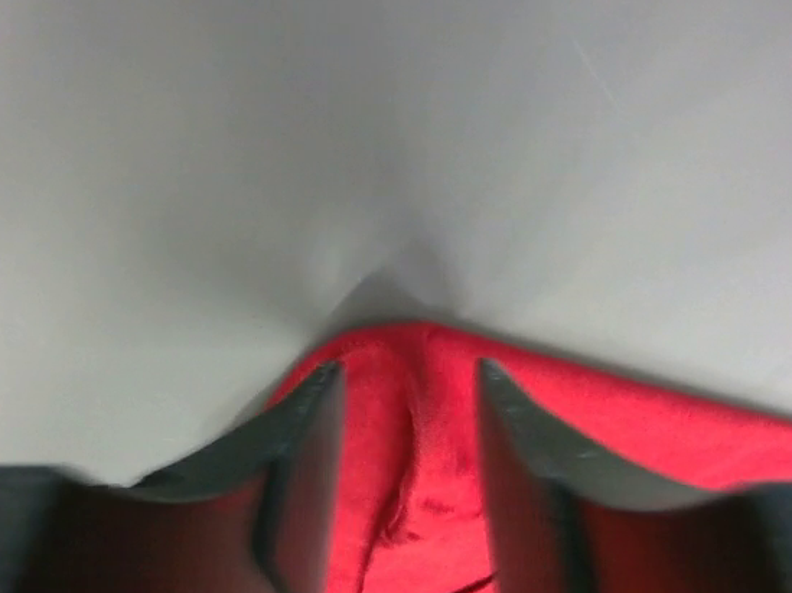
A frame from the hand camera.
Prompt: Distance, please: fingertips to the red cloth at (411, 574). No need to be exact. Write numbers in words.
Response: One hundred seventeen millimetres.

